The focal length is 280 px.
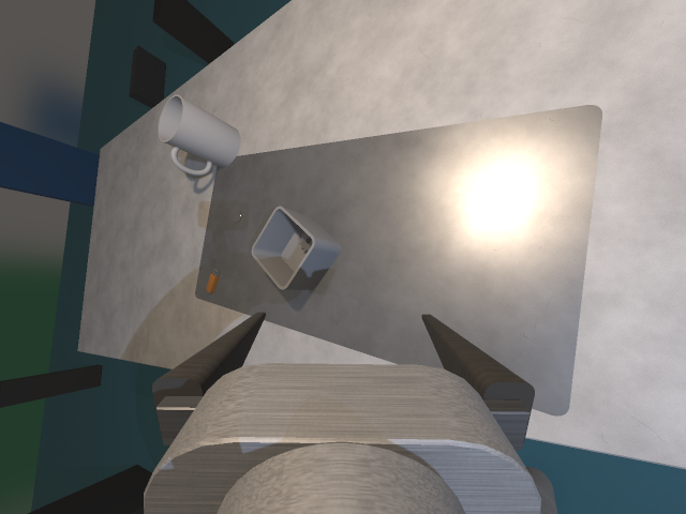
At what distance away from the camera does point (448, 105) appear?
33.6 centimetres

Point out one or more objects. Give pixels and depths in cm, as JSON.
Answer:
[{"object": "mug", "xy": [197, 135], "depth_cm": 48.2}, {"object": "USB stick", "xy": [212, 281], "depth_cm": 52.7}, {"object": "bin", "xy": [288, 252], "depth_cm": 44.1}]

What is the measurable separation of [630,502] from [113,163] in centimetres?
177.6

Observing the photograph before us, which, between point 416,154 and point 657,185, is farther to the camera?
point 416,154

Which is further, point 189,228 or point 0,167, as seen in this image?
point 0,167

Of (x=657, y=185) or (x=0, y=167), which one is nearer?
(x=657, y=185)

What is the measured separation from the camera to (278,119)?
497mm

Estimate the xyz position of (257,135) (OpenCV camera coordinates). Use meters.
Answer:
(-0.160, -0.229, 0.522)

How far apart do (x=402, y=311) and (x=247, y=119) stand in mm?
475

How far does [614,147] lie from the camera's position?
0.250m

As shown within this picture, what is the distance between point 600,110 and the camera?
10.17 inches

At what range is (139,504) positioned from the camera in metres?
1.587

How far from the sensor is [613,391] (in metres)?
0.233

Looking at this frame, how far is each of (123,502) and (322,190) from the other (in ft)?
7.539

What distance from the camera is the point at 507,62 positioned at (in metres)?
0.306

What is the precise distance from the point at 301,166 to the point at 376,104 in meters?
0.147

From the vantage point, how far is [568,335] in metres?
0.252

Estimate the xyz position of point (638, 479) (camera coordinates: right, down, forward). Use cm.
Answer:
(76.7, 57.8, 72.0)
